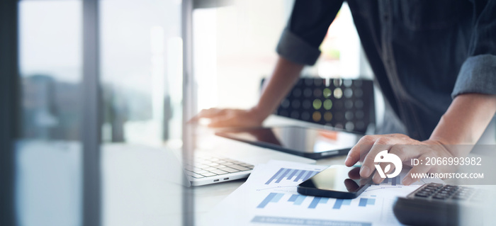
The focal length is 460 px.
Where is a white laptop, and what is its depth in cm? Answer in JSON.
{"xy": [225, 161], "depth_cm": 78.4}
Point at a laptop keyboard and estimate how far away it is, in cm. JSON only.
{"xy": [215, 166], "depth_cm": 74.8}
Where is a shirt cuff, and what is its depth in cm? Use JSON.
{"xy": [296, 49], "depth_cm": 132.7}
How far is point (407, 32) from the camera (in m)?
1.127
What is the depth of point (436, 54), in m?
1.113
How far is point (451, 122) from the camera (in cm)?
78.6
